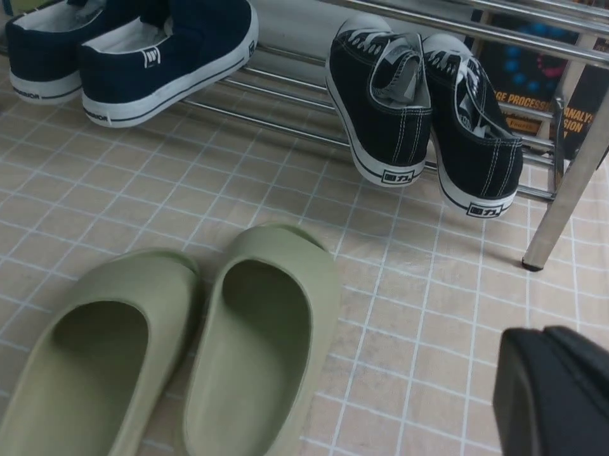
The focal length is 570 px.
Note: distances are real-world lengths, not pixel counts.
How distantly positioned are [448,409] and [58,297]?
1.187ft

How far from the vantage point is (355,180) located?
0.68 metres

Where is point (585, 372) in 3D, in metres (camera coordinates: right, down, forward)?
(0.047, 0.024, 0.097)

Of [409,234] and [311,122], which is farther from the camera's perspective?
[311,122]

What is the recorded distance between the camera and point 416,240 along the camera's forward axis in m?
0.61

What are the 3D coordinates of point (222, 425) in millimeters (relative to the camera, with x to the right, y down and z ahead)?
(-62, 150, 434)

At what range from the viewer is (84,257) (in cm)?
57.0

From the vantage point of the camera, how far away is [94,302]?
1.498 ft

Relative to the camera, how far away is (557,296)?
1.866 ft

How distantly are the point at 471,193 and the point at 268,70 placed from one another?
415 mm

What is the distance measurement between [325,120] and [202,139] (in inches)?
6.43

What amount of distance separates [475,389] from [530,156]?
1.013 ft

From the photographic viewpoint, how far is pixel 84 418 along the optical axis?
435 millimetres

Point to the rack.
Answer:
(568,52)

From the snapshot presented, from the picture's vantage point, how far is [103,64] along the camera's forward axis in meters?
0.56

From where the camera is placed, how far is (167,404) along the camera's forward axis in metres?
0.46

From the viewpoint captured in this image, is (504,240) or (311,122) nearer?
(504,240)

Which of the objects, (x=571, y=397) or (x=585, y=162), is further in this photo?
(x=585, y=162)
